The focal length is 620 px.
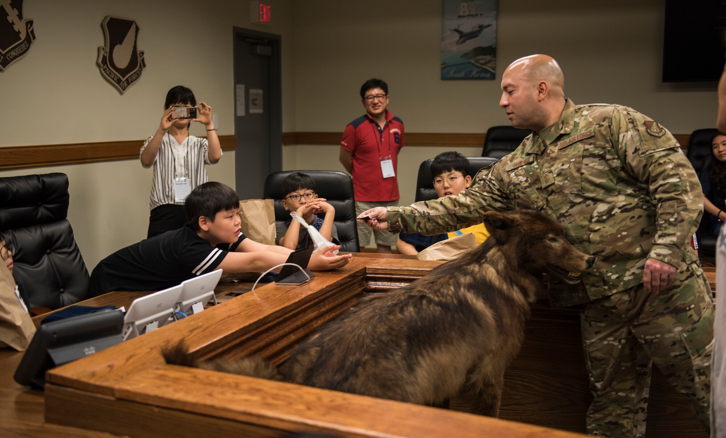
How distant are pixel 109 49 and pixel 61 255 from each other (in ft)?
6.54

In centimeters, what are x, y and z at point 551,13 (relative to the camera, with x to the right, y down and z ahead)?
(206, -224, 672)

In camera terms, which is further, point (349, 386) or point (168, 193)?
point (168, 193)

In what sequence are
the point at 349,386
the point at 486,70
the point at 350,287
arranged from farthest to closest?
the point at 486,70 → the point at 350,287 → the point at 349,386

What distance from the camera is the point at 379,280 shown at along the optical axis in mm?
2314

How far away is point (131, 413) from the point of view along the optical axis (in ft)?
3.91

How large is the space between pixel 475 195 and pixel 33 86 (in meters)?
3.20

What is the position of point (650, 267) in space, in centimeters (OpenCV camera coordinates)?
(86, 14, 184)

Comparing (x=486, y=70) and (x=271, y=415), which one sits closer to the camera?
(x=271, y=415)

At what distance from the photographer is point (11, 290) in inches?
68.8

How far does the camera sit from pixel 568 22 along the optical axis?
6695 mm

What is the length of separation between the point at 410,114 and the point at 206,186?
499 centimetres

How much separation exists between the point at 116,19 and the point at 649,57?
5264 mm

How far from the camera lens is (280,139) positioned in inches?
287

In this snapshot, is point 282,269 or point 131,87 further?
point 131,87

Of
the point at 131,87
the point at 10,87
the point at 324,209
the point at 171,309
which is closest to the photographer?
the point at 171,309

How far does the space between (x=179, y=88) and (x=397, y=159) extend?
2796 millimetres

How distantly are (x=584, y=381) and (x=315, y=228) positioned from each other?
169cm

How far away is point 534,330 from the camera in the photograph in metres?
2.28

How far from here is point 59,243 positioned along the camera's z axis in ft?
10.7

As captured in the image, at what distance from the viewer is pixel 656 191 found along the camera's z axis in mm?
1896

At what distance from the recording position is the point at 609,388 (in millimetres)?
2072

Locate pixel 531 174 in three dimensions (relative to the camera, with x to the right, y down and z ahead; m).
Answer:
(0.59, -0.16, 2.15)
